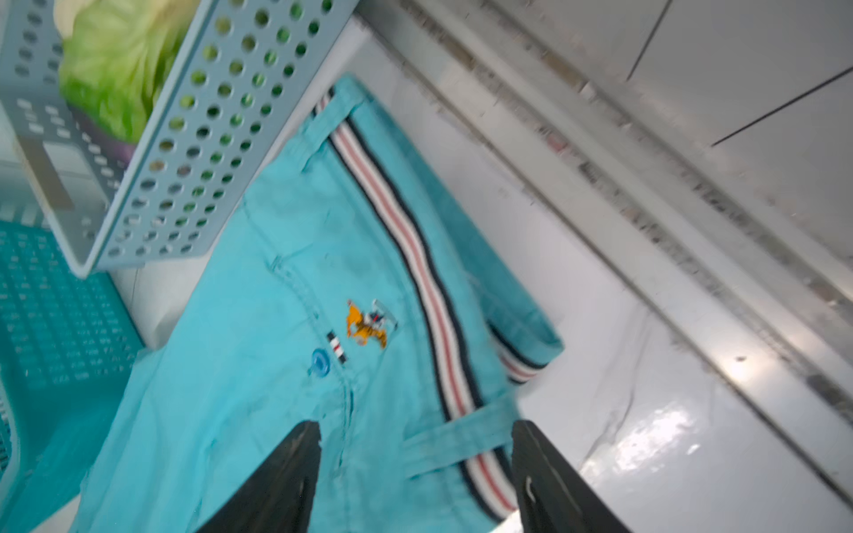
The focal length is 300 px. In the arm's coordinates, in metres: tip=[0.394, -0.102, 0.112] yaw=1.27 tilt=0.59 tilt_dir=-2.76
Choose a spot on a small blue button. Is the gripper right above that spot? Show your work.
Small blue button: pixel (321, 367)
Where the gripper would land: (459, 382)
Gap right in the picture: about -0.098 m
Gap up in the picture: about -0.013 m, ignoring height (the point only appears above the landing spot because of the viewpoint)
Picture right, in the arm's axes = (cos(yaw), sin(yaw)) = (cos(1.27), sin(1.27)) = (0.296, 0.955)
Picture up, in the arm's axes = (-sin(yaw), cos(yaw)) = (-0.955, 0.296)
Move = gap right * picture right + gap up * picture up = -0.098 * (0.296, 0.955) + (-0.013) * (-0.955, 0.296) = (-0.017, -0.097) m
New position = tip + move = (0.394, -0.102) + (-0.017, -0.097) = (0.377, -0.199) m
Distance to move = sqrt((-0.017)^2 + (-0.097)^2) = 0.098 m
Lined up (within 0.02 m)? 0.098 >= 0.02, so no
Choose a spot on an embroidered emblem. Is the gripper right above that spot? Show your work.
Embroidered emblem: pixel (371, 324)
Where the gripper would land: (459, 382)
Gap right in the picture: about -0.056 m
Gap up in the picture: about 0.018 m
Picture right, in the arm's axes = (cos(yaw), sin(yaw)) = (cos(1.27), sin(1.27)) = (0.296, 0.955)
Picture up, in the arm's axes = (-sin(yaw), cos(yaw)) = (-0.955, 0.296)
Move = gap right * picture right + gap up * picture up = -0.056 * (0.296, 0.955) + 0.018 * (-0.955, 0.296) = (-0.034, -0.048) m
New position = tip + move = (0.394, -0.102) + (-0.034, -0.048) = (0.360, -0.150) m
Distance to move = sqrt((-0.034)^2 + (-0.048)^2) = 0.059 m
Lined up (within 0.02 m)? 0.059 >= 0.02, so no
